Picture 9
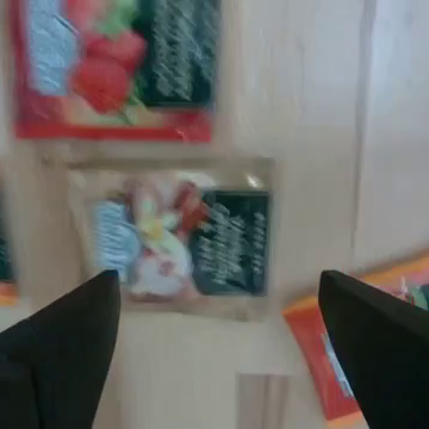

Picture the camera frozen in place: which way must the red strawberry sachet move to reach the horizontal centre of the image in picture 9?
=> Right
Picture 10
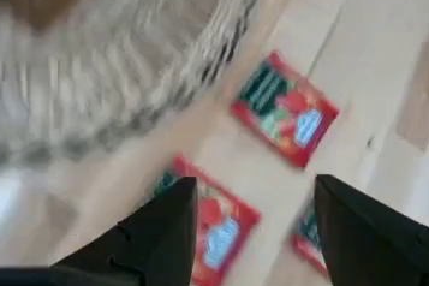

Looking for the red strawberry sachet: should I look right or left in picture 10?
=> Right
